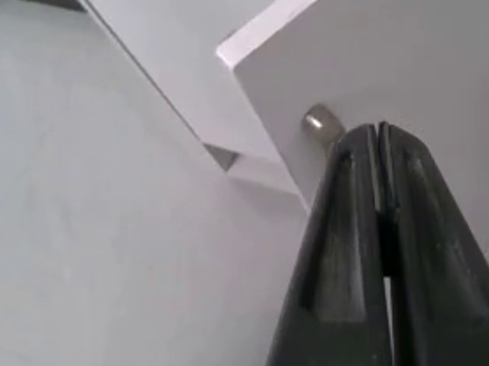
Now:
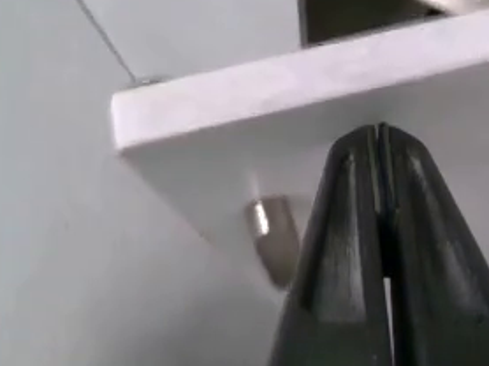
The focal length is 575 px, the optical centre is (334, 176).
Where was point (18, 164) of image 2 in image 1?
[103, 224]
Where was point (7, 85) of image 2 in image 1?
[86, 162]
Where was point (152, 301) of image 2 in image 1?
[232, 318]
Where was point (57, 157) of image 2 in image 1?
[134, 212]
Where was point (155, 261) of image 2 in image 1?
[229, 282]
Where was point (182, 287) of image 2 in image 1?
[255, 300]
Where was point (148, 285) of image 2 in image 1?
[227, 304]
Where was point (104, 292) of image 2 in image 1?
[190, 318]
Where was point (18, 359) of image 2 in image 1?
out of view
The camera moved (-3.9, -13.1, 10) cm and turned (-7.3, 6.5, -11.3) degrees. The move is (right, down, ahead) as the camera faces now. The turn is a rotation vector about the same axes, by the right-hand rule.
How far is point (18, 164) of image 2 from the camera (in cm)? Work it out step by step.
In image 1: (103, 224)
Lens distortion: small
Corrected for the turn = (103, 224) rotated by (7.3, -6.5, 11.3) degrees = (25, 96)
Parallax in y = 96 - 164 = -68 px
Pixels from centre = 96 - 176 = -80 px
Depth = (focal length · move down - pixels from centre · move ahead) / parallax = (575 · (-13.1) - (-80) · 10) / (-68) = (-7532.5 - (-800)) / (-68) = -6732.5 / (-68) = 99.0 cm
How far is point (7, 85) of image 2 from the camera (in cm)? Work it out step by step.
In image 1: (86, 162)
Lens distortion: small
Corrected for the turn = (86, 162) rotated by (7.3, -6.5, 11.3) degrees = (15, 26)
Parallax in y = 26 - 85 = -59 px
Pixels from centre = 26 - 176 = -150 px
Depth = (focal length · move down - pixels from centre · move ahead) / parallax = (575 · (-13.1) - (-150) · 10) / (-59) = (-7532.5 - (-1500)) / (-59) = -6032.5 / (-59) = 102.2 cm
